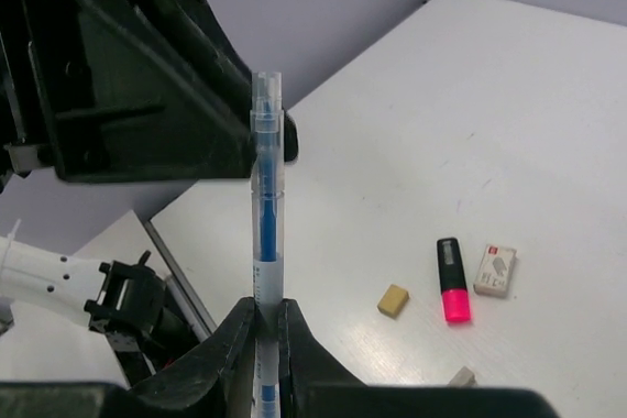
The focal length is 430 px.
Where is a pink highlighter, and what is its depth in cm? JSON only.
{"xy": [452, 276], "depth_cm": 47.2}
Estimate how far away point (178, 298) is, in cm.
61.5
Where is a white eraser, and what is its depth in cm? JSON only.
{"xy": [493, 276], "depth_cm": 45.6}
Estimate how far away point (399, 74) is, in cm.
71.0
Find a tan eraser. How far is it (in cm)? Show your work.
Position in the image: (396, 296)
Opposite edges: (384, 313), (402, 288)
Apparent size = √((402 − 384)² + (313 − 288)²) = 31 px
True size ≈ 3.5 cm
Distance = focal length × true size ÷ apparent size = 430 × 3.5 ÷ 31 = 48.5 cm
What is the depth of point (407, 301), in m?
0.492
